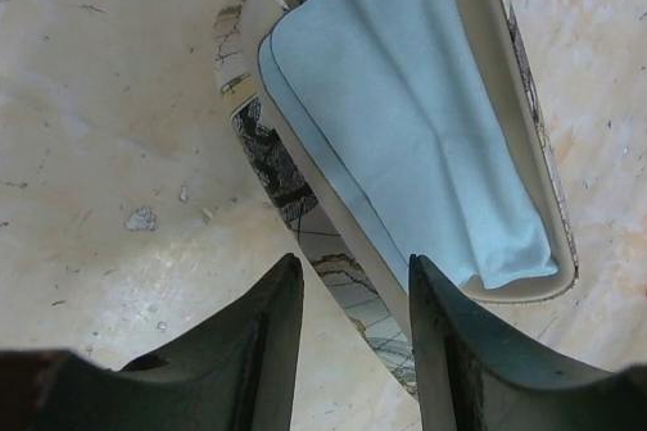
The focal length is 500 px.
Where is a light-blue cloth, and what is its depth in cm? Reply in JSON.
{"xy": [369, 69], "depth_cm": 16.0}
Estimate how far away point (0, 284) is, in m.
0.139
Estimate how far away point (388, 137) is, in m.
0.175
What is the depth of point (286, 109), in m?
0.160
